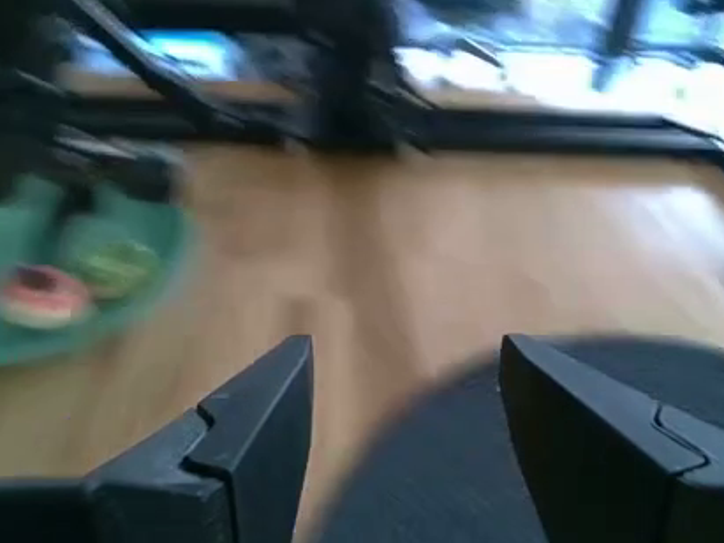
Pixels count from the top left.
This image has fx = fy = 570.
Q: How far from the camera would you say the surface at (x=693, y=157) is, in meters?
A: 0.575 meters.
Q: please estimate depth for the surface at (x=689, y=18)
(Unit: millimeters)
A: 3215 millimeters.
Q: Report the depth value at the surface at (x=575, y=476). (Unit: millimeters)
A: 79 millimeters.
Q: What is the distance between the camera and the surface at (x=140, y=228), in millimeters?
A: 405 millimeters.
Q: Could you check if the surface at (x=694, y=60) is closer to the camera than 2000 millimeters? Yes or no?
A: No.
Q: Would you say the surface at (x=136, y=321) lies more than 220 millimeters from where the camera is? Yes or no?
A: Yes.
